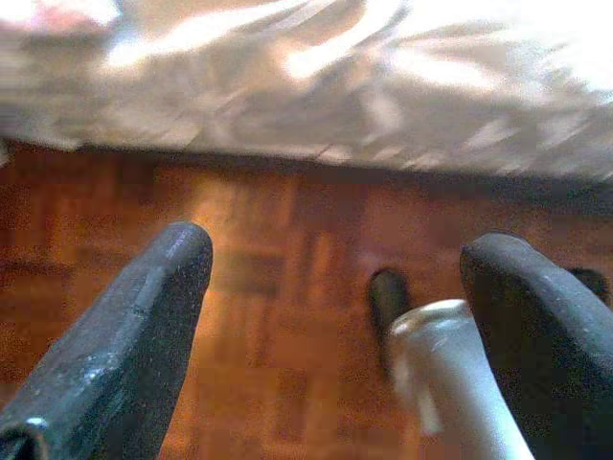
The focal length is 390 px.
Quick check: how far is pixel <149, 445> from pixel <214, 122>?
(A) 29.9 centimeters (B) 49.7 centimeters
(A) 29.9 centimeters
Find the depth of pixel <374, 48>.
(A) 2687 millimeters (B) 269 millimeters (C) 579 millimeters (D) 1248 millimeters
(B) 269 millimeters
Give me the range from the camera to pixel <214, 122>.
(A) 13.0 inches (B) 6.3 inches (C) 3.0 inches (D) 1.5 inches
(A) 13.0 inches
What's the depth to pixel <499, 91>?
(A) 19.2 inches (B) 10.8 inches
(B) 10.8 inches
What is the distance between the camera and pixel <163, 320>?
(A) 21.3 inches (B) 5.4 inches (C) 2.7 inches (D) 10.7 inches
(C) 2.7 inches
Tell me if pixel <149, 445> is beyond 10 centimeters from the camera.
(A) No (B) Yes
(A) No
